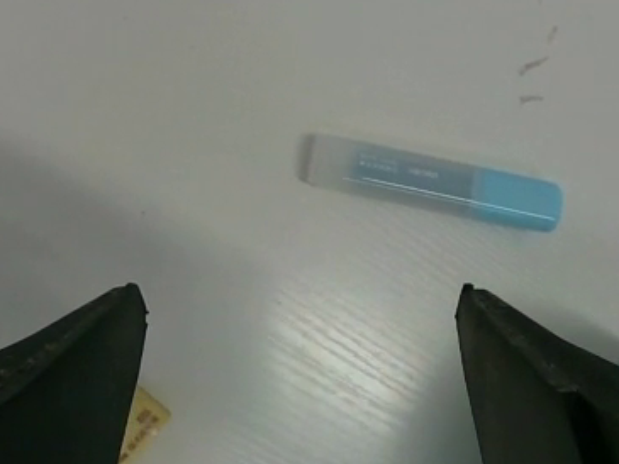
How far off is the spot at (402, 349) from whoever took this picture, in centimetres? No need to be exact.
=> 30 cm.
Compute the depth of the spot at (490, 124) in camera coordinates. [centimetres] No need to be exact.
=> 31 cm.
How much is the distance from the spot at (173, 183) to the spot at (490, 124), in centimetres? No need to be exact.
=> 15 cm.
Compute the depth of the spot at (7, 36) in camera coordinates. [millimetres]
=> 274 mm.
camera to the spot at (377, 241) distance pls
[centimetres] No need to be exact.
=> 30 cm.
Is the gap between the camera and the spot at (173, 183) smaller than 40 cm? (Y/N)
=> Y.
